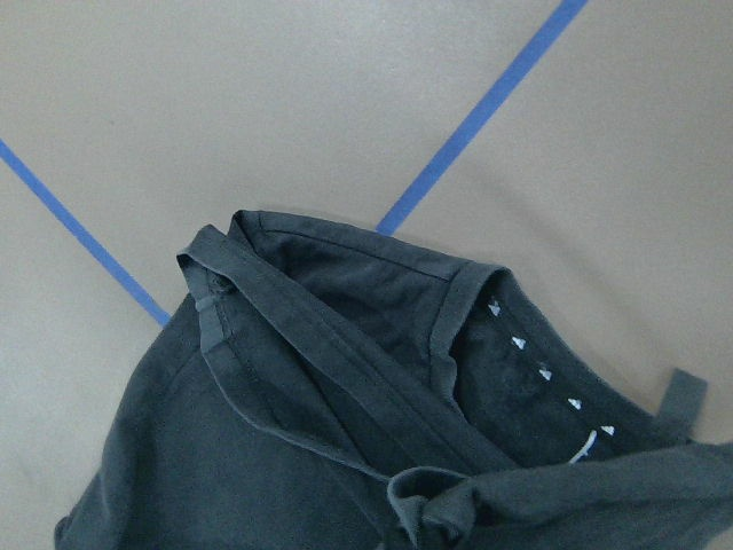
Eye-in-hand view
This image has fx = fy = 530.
Query: Judge whether the spot at pixel (406, 291) lies more than 100 mm away from the camera. (yes/no)
Result: yes
Query: I need to know if the spot at pixel (522, 147) is closer than 100 mm to the camera. (yes/no)
Result: no
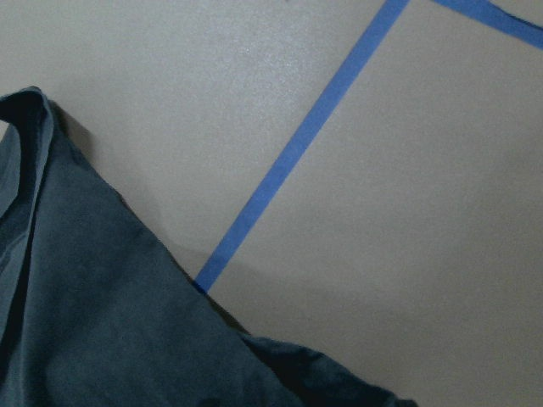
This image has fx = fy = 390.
Query: Judge whether the spot at pixel (175, 309) lies more than 400 mm away from the camera. (yes/no)
Result: no
Query: I need to know if the spot at pixel (291, 19) is closer than 91 mm to the camera. (yes/no)
Result: no
